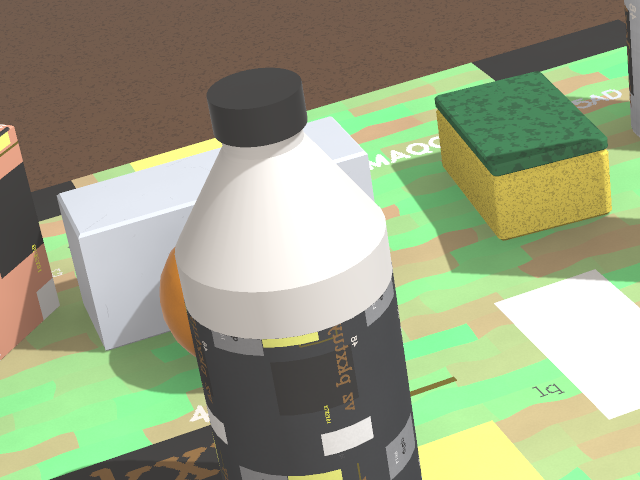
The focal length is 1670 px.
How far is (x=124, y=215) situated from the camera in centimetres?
71.1

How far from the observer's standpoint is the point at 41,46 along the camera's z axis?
3.079 metres

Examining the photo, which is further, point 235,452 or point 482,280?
point 482,280

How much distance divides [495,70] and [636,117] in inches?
4.93

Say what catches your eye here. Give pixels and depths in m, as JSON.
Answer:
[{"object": "sponge", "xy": [524, 155], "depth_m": 0.748}]

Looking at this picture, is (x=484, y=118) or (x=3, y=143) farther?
(x=484, y=118)

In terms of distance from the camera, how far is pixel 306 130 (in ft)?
2.486

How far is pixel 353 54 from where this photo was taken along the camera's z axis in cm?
284.2

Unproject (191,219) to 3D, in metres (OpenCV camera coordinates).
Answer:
(-0.041, -0.007, 0.539)

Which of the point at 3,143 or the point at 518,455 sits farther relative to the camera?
the point at 3,143

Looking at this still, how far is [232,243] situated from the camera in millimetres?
520

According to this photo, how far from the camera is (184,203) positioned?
71.3cm

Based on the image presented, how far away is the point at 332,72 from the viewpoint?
2789mm

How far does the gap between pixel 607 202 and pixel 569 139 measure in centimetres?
3.6

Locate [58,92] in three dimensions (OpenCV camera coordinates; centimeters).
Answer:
(-45.0, -25.4, 288.0)

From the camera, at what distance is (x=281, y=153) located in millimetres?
519

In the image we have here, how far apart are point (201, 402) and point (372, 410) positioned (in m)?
0.153

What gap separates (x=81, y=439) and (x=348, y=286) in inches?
7.70
